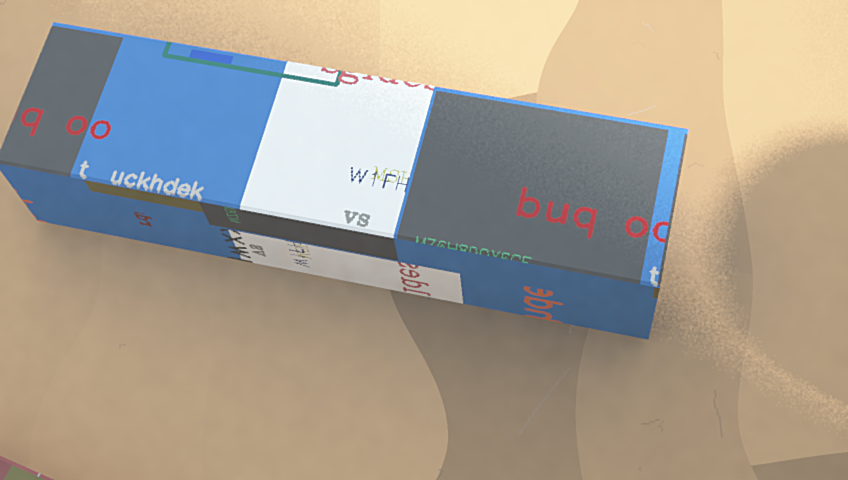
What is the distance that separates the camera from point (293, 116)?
365 mm

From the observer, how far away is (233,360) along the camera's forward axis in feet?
1.233

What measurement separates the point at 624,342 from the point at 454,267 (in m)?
0.053

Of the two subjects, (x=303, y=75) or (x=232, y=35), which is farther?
(x=232, y=35)

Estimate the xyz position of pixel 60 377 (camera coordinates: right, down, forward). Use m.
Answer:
(-0.101, 0.038, 0.377)

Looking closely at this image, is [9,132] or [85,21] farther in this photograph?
[85,21]

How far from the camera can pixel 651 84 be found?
0.404 metres

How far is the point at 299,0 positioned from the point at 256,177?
9.0cm

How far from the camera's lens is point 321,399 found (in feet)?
1.211

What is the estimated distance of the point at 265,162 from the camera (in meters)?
0.359

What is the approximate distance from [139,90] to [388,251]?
0.083 metres

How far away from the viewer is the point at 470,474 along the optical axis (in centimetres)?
35.7

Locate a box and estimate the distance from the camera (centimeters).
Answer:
[349, 176], 35.6 centimeters

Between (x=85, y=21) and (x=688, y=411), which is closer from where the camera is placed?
(x=688, y=411)

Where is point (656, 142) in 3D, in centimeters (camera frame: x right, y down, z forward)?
(6.0, -2.5, 35.4)

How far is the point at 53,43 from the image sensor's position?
38.0cm

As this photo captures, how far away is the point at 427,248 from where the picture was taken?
349mm

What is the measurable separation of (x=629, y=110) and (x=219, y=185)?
125 millimetres
